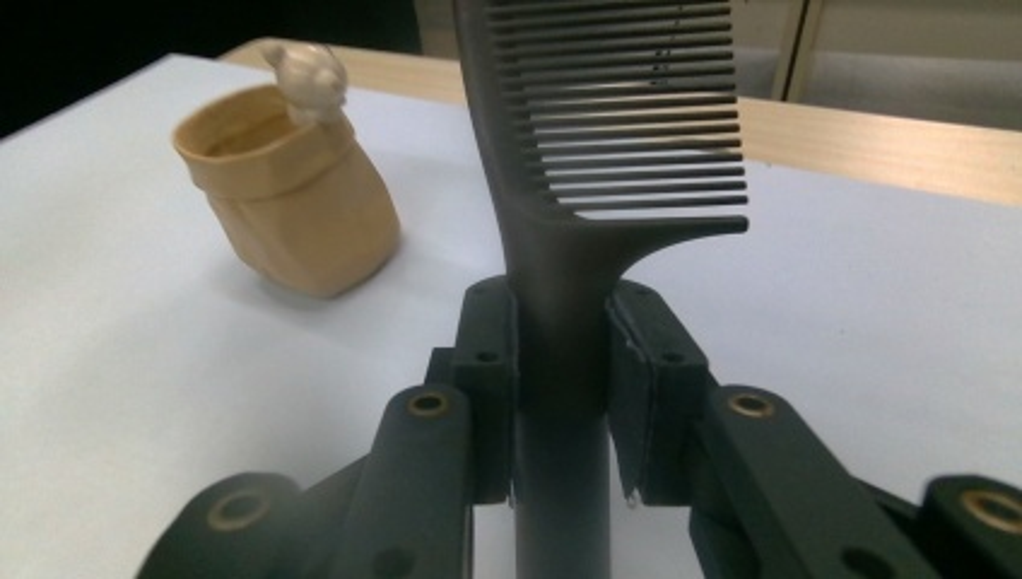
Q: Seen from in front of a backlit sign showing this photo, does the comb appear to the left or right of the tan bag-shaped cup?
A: right
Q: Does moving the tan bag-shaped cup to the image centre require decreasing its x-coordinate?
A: no
